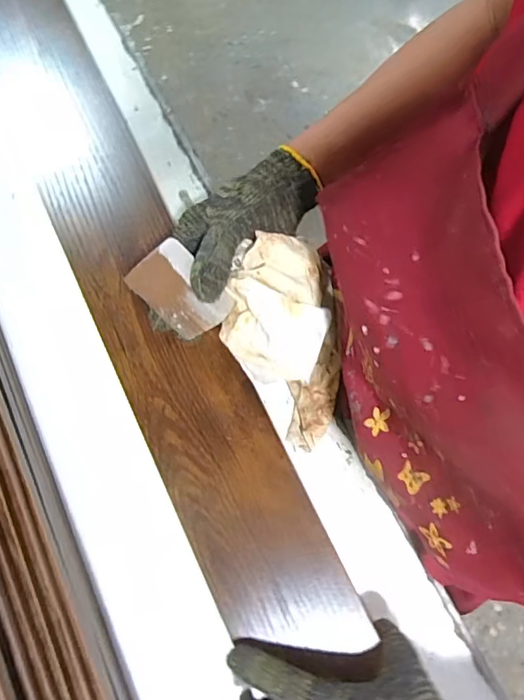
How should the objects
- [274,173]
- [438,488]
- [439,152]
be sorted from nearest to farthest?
[439,152] < [438,488] < [274,173]

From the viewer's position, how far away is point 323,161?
40.0 centimetres

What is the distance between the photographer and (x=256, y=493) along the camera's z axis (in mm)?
406

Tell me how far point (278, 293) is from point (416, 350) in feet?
0.424

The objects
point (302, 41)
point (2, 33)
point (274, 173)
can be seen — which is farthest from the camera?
point (302, 41)

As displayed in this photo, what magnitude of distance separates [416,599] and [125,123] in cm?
52.9

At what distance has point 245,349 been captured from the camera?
379 millimetres

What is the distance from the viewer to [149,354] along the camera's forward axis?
43.3 cm

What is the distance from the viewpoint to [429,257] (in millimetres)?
252

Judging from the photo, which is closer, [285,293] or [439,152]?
[439,152]

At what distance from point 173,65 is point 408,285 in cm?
168.7

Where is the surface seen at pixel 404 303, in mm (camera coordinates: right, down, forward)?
(74, -24, 268)

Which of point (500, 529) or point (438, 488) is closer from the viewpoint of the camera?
point (500, 529)

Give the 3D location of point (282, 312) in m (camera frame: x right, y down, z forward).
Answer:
(0.014, -0.026, 0.359)

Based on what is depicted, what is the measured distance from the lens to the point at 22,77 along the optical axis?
50.5cm

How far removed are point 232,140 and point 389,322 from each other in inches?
58.31

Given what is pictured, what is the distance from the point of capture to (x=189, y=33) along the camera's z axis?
1688 millimetres

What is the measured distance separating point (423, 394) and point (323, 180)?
8.70 inches

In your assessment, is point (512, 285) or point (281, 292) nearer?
point (512, 285)

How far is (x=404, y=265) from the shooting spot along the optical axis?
0.880ft

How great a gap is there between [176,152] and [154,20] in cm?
148.1

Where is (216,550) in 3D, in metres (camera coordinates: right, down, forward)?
(-0.035, 0.154, 0.395)

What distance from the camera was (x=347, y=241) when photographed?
1.002 feet
